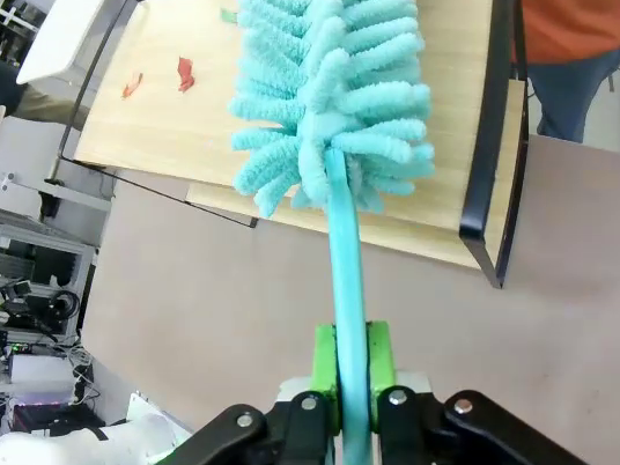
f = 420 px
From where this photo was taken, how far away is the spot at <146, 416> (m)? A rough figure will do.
It's about 0.84 m away.
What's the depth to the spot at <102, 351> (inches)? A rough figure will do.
Looks like 31 in.
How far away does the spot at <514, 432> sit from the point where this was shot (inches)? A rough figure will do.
Looks like 3 in.
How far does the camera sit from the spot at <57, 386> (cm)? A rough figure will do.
Estimated at 183 cm.
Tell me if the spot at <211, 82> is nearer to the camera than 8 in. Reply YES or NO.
NO.
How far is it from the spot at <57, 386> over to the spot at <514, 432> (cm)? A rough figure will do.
approx 235 cm
